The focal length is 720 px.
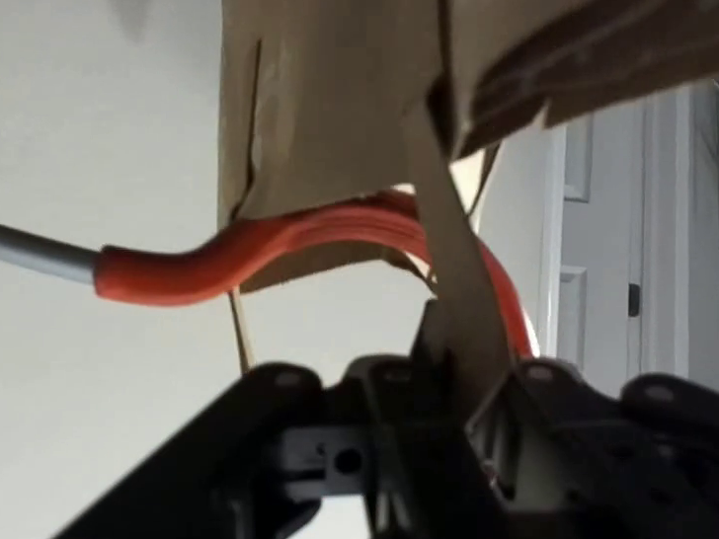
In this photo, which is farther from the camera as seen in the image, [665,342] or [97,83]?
[665,342]

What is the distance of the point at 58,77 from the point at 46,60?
1.3cm

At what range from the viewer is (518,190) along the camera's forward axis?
3.494ft

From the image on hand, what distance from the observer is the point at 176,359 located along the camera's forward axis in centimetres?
54.3

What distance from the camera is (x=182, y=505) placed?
0.304ft

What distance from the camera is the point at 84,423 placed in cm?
48.1

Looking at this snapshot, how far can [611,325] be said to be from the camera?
1.87 metres

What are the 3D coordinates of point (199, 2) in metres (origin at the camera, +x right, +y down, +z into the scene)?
(-0.128, -0.214, 0.577)

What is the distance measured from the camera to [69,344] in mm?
473

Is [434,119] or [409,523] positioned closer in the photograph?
[409,523]

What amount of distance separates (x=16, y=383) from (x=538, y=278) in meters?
0.83

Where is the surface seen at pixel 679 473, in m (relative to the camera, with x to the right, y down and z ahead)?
(0.041, 0.027, 0.096)

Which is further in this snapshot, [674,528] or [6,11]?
[6,11]

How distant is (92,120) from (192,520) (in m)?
0.46

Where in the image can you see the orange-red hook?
[299,232]

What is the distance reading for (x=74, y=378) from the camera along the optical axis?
475 millimetres

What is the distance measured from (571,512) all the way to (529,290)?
3.328 feet

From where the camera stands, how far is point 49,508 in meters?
0.46
